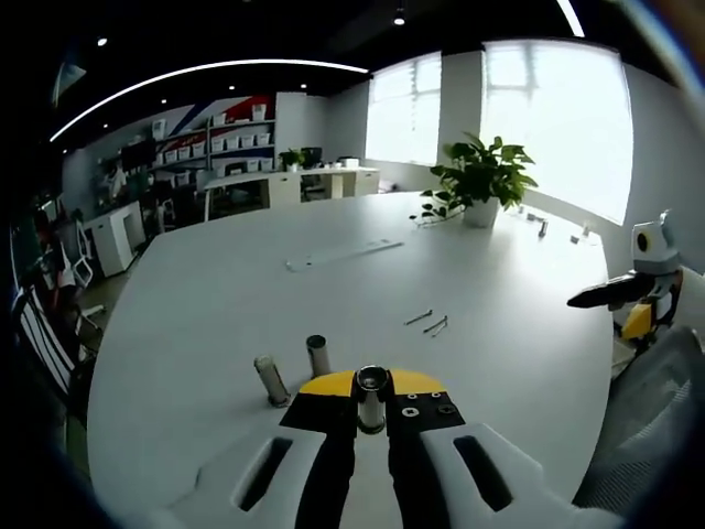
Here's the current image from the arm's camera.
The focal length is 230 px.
Q1. distance camera the spot at (370,184)
[A] 2.18 metres
[B] 3.21 metres
A1. B

Q2. Which one's nearer, the spot at (447,107) or the spot at (315,112)?
[A] the spot at (447,107)
[B] the spot at (315,112)
A2. A

Q3. Find the distance between the spot at (359,135) and the camera.
[A] 0.88 metres
[B] 4.09 metres
[C] 1.89 metres
[D] 0.40 metres
A3. B

Q4. Looking at this photo, is the spot at (448,344) or the spot at (474,249) farther from where the picture was taken?
[A] the spot at (474,249)
[B] the spot at (448,344)
A4. A

